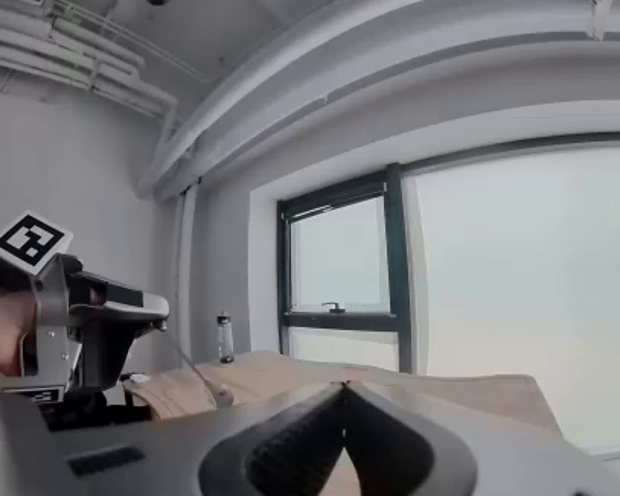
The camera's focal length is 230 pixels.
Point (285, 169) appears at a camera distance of 56.9 inches.
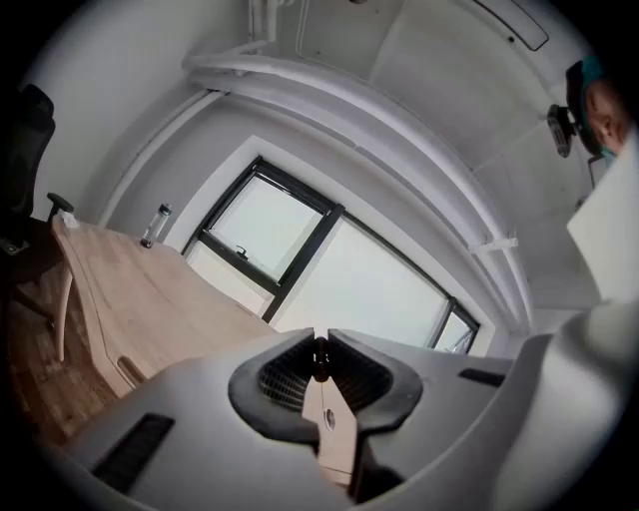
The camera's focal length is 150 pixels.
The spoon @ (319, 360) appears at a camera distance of 3.5 inches.
